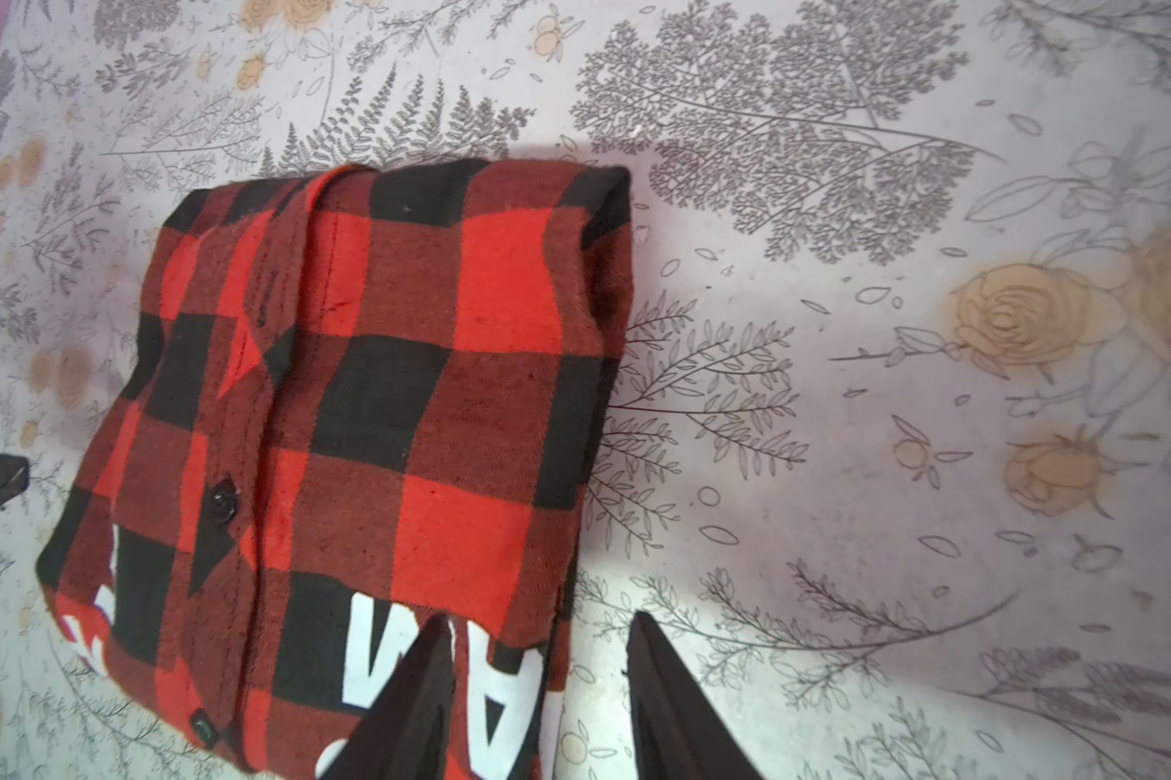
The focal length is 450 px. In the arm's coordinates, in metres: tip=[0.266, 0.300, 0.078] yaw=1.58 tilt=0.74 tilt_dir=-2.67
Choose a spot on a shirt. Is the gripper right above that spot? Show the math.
Shirt: pixel (363, 409)
Spot straight below the gripper: (607, 576)
Offset right in the picture ≈ -0.070 m
Offset up in the picture ≈ 0.053 m
Picture right, in the arm's axes = (cos(yaw), sin(yaw)) = (cos(1.58), sin(1.58)) = (-0.009, 1.000)
Picture up, in the arm's axes = (-sin(yaw), cos(yaw)) = (-1.000, -0.009)
Move = offset right × picture right + offset up × picture up = -0.070 × (-0.009, 1.000) + 0.053 × (-1.000, -0.009) = (-0.052, -0.070) m
Target = tip + move = (0.266, 0.300) + (-0.052, -0.070) = (0.214, 0.230) m
Length of the move = √((-0.052)² + (-0.070)²) = 0.087 m
Lined up (within 0.02 m)? 0.087 ≥ 0.02, so no
